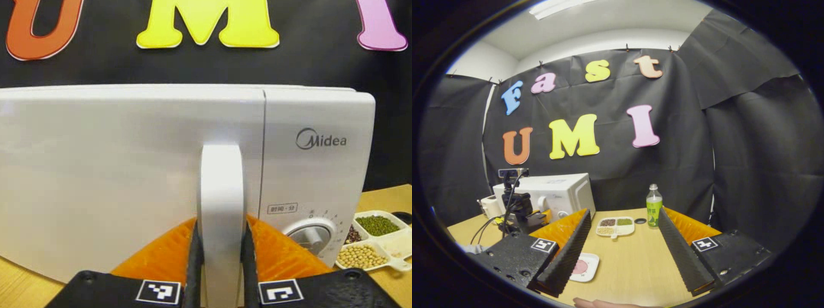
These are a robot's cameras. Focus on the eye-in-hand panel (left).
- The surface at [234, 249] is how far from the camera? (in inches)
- 5 in.
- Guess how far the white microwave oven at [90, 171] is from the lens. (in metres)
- 0.13 m.
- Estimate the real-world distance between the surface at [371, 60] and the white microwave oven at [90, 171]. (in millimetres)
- 634 mm.
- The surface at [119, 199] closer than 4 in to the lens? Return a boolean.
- False
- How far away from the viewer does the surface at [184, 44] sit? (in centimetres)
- 49 cm.
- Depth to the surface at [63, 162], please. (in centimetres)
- 13 cm.
